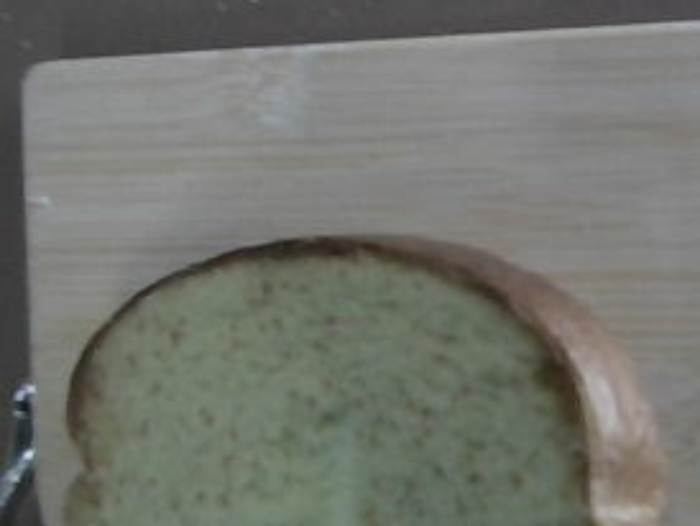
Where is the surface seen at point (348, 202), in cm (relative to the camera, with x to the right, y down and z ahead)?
(0.0, -1.1, 21.2)

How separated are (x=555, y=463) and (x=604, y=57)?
72mm

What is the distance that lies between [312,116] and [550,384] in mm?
76

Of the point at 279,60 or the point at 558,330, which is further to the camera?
the point at 279,60

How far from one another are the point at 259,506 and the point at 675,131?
3.48 inches

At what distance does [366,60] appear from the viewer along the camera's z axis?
20.9 centimetres

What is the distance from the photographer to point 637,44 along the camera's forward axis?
0.630ft

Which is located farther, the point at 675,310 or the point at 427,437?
the point at 675,310

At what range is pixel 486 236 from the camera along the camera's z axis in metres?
0.20

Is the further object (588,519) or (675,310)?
(675,310)

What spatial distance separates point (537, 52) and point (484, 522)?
8.0 cm

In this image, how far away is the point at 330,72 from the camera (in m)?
0.21

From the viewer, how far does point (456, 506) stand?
16.7 centimetres

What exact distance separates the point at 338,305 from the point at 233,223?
51mm

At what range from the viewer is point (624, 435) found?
0.540 ft

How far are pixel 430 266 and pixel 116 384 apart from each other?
56mm

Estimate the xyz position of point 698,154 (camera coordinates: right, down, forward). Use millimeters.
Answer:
(57, -18, 189)

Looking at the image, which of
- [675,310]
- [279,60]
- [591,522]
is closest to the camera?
[591,522]

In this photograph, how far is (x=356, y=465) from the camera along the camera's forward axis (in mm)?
173

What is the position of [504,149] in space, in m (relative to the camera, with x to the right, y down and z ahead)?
(0.026, -0.019, 0.201)

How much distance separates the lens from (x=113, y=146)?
0.23m

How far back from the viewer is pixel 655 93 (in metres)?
0.19

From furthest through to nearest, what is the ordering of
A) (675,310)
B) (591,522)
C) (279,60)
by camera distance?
(279,60) → (675,310) → (591,522)
